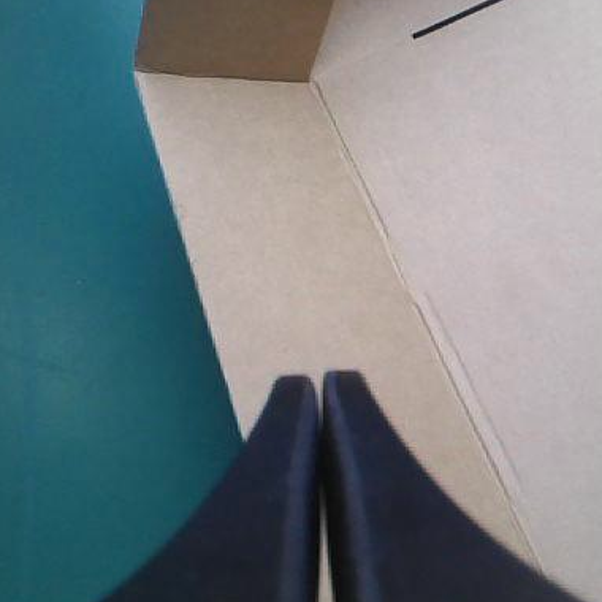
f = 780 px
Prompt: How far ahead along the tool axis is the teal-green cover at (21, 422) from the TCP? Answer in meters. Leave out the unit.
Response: 0.212

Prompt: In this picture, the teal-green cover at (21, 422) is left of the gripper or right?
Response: left

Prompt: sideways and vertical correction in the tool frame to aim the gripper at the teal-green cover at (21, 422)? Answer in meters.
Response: 0.134 to the left, then 0.145 down

